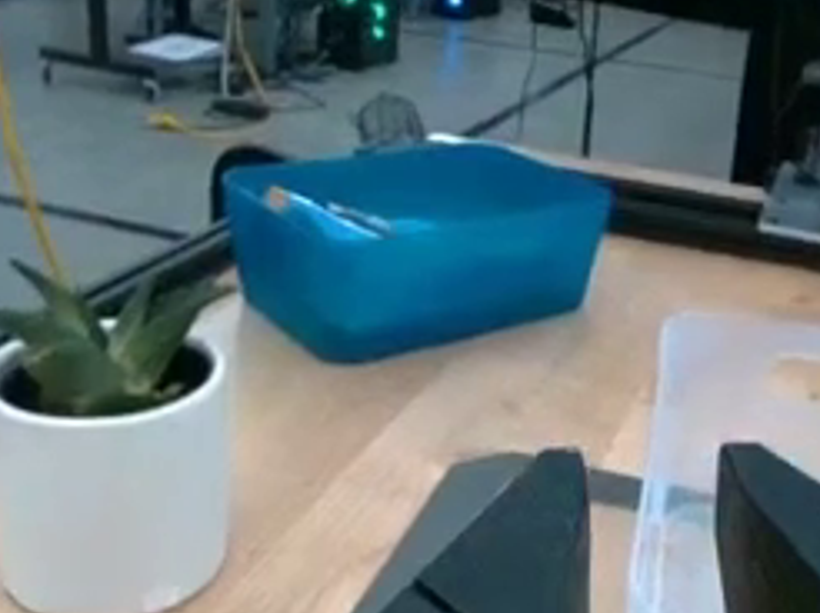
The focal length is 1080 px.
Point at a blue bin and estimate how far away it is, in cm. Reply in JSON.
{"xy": [481, 261], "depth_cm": 55.4}
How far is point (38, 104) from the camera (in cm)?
347.8
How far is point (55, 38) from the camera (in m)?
3.937
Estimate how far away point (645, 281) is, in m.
0.672
